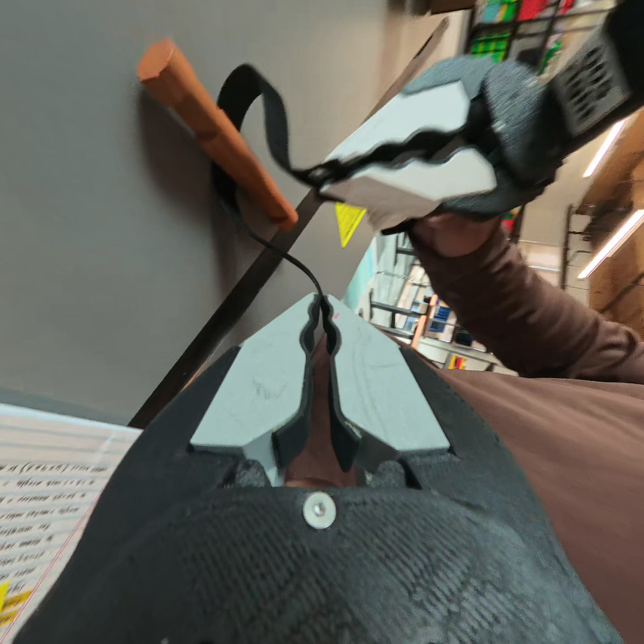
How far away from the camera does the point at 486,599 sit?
40 mm

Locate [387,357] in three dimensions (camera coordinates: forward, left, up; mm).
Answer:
(91, -22, -12)

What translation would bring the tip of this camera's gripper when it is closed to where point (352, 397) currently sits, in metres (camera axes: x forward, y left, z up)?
(-0.075, -0.009, -0.036)

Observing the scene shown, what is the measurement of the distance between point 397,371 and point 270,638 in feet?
0.211

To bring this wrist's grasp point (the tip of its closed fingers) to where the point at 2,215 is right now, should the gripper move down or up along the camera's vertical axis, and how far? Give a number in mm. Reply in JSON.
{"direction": "up", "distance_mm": 20}

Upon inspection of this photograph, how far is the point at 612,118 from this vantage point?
14.5 centimetres

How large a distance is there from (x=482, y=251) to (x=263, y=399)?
0.241 m

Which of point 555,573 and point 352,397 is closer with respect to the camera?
point 555,573

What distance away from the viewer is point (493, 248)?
241 millimetres

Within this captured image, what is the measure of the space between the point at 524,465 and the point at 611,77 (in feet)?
0.817

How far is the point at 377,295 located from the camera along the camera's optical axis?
3682mm

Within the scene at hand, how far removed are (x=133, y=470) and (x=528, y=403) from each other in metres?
0.303

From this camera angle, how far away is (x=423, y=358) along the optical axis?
0.521 meters

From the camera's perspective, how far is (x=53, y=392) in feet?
0.380

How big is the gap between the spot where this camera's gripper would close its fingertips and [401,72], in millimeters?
394

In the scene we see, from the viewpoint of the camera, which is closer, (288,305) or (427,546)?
(427,546)

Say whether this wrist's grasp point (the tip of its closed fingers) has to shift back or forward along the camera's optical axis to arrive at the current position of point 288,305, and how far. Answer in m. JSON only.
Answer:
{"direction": "forward", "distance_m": 0.117}

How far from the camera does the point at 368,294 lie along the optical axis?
3299 mm

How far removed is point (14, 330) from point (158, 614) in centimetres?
11.5

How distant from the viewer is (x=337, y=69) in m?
0.233

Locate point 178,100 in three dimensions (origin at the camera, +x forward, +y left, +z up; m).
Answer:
(0.111, 0.059, 0.091)

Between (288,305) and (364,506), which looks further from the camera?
(288,305)

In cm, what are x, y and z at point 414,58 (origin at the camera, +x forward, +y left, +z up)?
(39.2, -13.5, 38.2)

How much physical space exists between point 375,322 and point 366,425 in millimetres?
4100

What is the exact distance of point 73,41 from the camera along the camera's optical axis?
9.3cm

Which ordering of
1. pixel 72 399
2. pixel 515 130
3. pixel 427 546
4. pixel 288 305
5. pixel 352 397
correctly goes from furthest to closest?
1. pixel 288 305
2. pixel 515 130
3. pixel 72 399
4. pixel 352 397
5. pixel 427 546

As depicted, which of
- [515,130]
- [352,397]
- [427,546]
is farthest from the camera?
[515,130]
